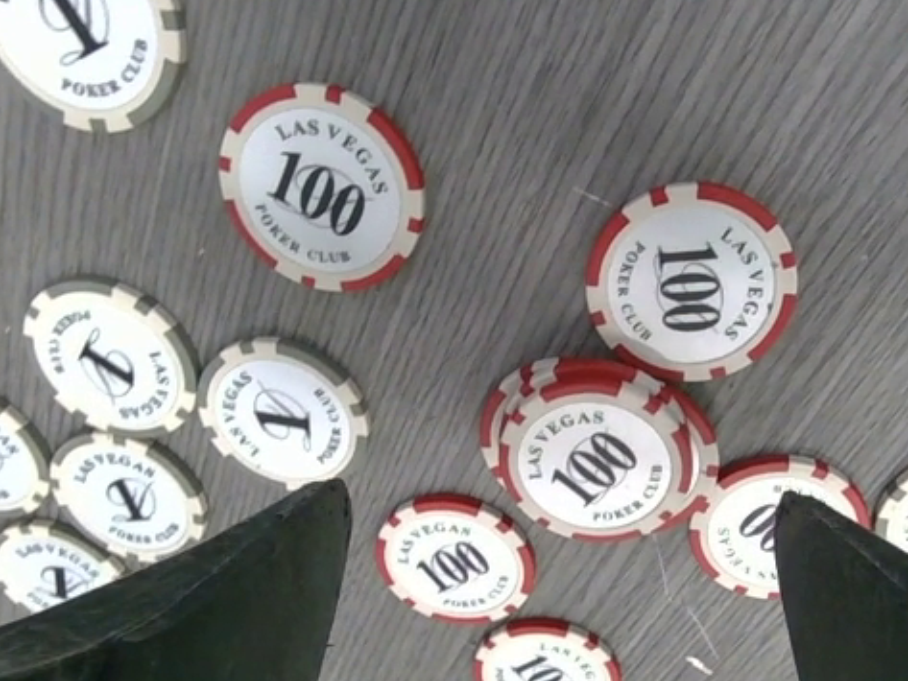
- What's the camera's distance to the white chip at column 73, row 14? Round it.
- 6 inches
- Estimate the left/right move needed to align the gripper with the white chip at column 73, row 14. Round it.
- 3 inches left
